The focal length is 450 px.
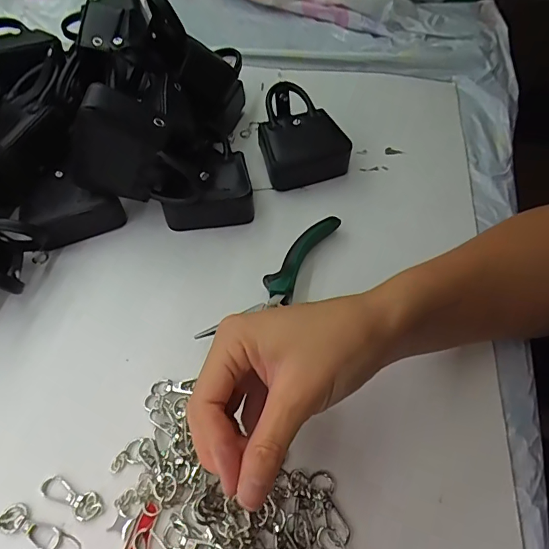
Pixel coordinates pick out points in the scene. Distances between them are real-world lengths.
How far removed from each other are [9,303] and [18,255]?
0.132 feet

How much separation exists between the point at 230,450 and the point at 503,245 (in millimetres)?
221

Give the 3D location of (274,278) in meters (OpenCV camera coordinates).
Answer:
(0.000, 0.003, 0.340)

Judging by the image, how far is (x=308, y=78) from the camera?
0.54 metres

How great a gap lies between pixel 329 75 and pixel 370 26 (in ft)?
0.35

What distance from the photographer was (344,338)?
21.6 cm

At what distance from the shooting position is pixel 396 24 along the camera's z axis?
1.893 ft

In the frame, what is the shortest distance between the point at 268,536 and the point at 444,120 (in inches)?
20.01

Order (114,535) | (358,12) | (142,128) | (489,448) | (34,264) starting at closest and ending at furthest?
(114,535), (489,448), (142,128), (34,264), (358,12)

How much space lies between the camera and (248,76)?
52.4cm

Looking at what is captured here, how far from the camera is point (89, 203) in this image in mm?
366

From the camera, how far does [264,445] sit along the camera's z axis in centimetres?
21.0

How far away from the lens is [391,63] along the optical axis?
52.5cm

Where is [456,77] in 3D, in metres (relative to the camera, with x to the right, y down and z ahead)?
(0.209, -0.227, 0.513)

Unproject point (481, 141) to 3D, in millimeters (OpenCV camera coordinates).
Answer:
(210, -134, 451)

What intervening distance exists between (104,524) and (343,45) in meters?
0.56

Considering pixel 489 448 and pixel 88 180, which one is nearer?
pixel 489 448

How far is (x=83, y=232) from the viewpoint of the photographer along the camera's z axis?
14.97 inches

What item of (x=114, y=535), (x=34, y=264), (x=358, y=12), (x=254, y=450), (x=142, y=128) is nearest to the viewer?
(x=254, y=450)

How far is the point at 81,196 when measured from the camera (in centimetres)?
36.8

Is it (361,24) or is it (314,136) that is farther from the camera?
(361,24)

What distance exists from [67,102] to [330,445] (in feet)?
1.14

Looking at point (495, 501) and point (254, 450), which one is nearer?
point (254, 450)
